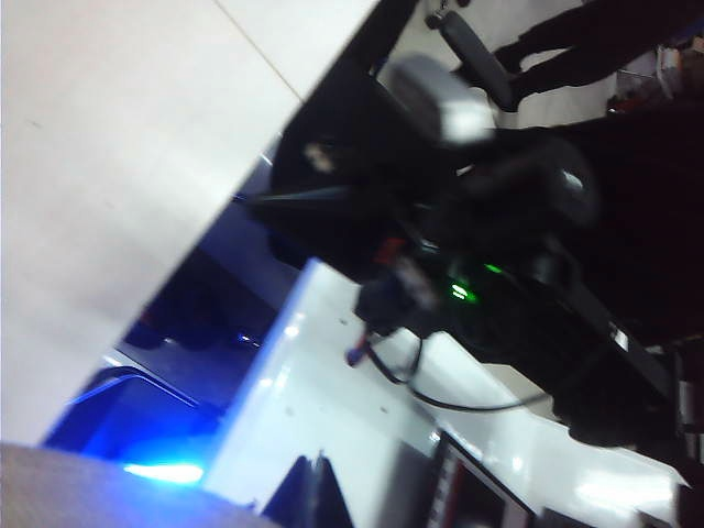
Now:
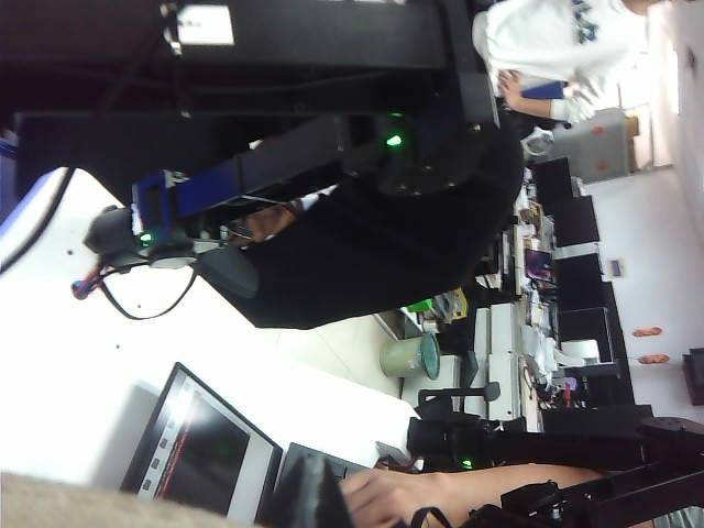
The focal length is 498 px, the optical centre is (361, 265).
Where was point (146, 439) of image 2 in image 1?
[420, 512]
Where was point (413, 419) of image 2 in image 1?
[681, 488]
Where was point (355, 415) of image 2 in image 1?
[609, 478]
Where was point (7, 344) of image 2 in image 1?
[300, 416]
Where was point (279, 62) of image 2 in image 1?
moved
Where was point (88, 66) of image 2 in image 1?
moved
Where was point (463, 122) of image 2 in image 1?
moved
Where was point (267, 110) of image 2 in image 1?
moved
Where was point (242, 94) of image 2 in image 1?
moved
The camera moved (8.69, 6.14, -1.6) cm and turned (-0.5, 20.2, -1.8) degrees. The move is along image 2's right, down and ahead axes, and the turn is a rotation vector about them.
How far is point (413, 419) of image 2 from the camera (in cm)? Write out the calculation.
In image 1: (681, 488)
Lens distortion: small
Without the rotation = (681, 488) rotated by (0.5, -20.2, 1.8) degrees = (465, 459)
Parallax in x = 465 - 413 = 52 px
Pixels from centre = 465 - 361 = 104 px
Depth = (focal length * move right - pixels from centre * move ahead) / parallax = (498 * 8.69 - 104 * (-1.6)) / 52 = (4327.62 - (-166.4)) / 52 = 4494.02 / 52 = 86.4 cm
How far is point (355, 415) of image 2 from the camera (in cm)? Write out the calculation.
In image 1: (609, 478)
Lens distortion: small
Without the rotation = (609, 478) rotated by (0.5, -20.2, 1.8) degrees = (409, 457)
Parallax in x = 409 - 355 = 54 px
Pixels from centre = 409 - 361 = 48 px
Depth = (focal length * move right - pixels from centre * move ahead) / parallax = (498 * 8.69 - 48 * (-1.6)) / 54 = (4327.62 - (-76.8)) / 54 = 4404.42 / 54 = 81.6 cm
